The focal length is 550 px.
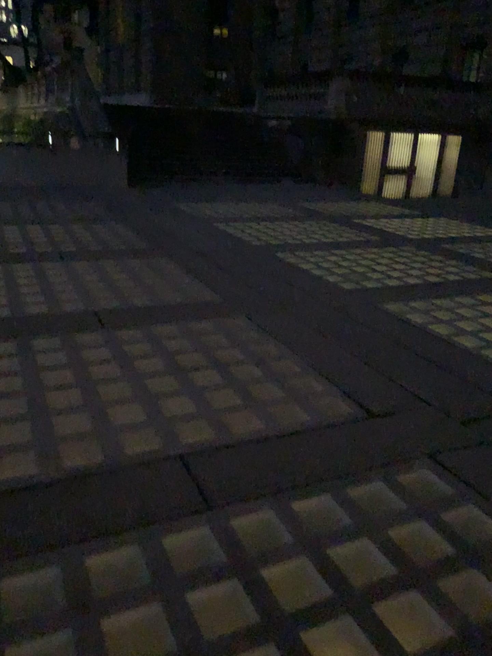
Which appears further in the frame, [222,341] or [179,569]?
[222,341]

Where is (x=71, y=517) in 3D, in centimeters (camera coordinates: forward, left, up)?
(206, 65, -74)

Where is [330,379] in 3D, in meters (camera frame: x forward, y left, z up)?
(3.42, -0.54, -0.37)

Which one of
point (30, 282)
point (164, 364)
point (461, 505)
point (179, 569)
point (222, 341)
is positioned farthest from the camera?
point (30, 282)

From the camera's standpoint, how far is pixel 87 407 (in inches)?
114

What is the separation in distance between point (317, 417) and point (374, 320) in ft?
6.08

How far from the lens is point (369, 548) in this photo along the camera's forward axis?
2.03 m

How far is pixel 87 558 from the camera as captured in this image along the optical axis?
188 centimetres

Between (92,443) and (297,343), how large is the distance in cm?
181

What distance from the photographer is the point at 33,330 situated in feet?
12.5

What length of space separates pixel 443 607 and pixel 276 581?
1.80 feet

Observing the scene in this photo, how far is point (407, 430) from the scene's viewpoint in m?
2.85

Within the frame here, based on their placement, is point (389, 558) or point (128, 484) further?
point (128, 484)

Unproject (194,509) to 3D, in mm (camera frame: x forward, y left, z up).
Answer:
(2158, 199, -748)

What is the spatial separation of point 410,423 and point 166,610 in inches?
66.9

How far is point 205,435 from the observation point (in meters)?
2.71

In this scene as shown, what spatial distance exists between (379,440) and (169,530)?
119 centimetres

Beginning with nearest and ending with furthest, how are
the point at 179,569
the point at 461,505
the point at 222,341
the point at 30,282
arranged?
the point at 179,569 → the point at 461,505 → the point at 222,341 → the point at 30,282

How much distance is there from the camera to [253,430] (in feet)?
9.12

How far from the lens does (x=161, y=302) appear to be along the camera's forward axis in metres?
4.58

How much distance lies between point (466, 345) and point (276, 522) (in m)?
2.58

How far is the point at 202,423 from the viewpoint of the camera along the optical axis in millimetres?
2826
